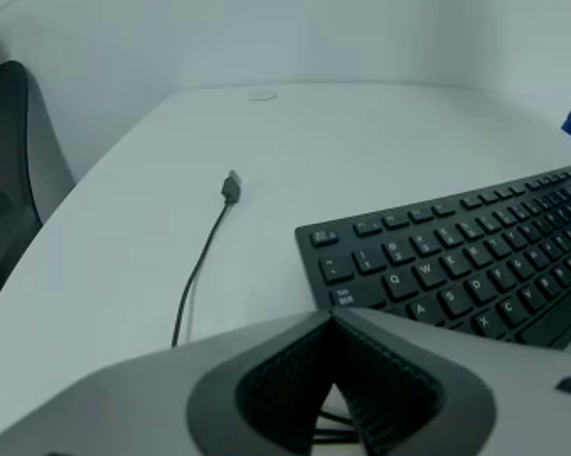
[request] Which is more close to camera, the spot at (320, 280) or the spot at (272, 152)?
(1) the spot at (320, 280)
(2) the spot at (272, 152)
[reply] (1) the spot at (320, 280)
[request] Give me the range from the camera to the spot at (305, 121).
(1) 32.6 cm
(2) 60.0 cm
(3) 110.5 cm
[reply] (1) 32.6 cm
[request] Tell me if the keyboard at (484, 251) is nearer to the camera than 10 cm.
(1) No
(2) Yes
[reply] (1) No
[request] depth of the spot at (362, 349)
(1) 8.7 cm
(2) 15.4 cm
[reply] (1) 8.7 cm
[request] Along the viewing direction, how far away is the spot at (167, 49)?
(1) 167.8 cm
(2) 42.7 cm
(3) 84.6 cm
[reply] (2) 42.7 cm
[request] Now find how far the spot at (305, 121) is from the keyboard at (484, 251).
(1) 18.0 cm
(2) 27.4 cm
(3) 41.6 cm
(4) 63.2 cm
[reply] (2) 27.4 cm
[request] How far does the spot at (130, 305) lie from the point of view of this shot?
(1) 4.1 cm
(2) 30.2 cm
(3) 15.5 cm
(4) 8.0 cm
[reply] (3) 15.5 cm
